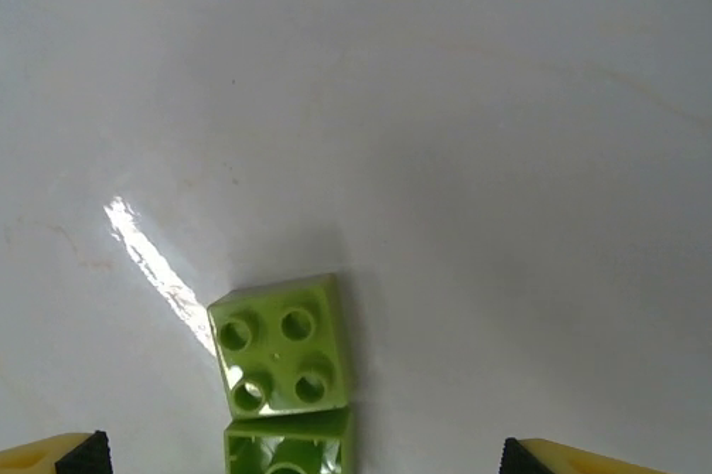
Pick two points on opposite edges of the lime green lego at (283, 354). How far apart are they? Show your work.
Physical size ≈ 3.2 cm
Endpoints: (271, 286), (293, 411)
Apparent size = √((293 − 271)² + (411 − 286)²) = 127 px
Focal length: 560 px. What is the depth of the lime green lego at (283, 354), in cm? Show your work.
Depth = focal length × physical size ÷ apparent size = 560 × 3.2 ÷ 127 = 14.1 cm
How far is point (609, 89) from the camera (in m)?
0.135
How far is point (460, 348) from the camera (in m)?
0.151
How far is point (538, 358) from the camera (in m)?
0.148
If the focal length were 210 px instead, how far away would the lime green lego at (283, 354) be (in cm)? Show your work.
Depth = focal length × physical size ÷ apparent size = 210 × 3.2 ÷ 127 = 5.3 cm
